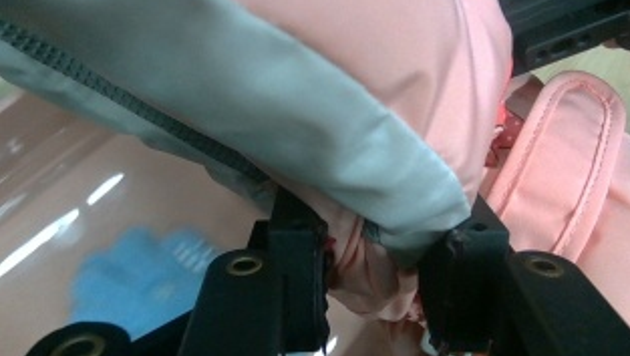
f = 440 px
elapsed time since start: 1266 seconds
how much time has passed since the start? 1266 seconds
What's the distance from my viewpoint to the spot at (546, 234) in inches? 3.4
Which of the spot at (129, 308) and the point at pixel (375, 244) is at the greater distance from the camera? spot at (129, 308)
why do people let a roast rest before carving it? resting helps the meat hold onto its juices, so less runs out when it's sliced.
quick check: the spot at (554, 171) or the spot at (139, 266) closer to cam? spot at (554, 171)
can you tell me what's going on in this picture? a black gripper is pinching a bunched-up piece of soft pink and grey fabric above a shiny surface, with a blurry blue item lying off to the left.
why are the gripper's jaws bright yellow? they aren't yellow, the jaws are black.
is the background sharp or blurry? pretty blurry
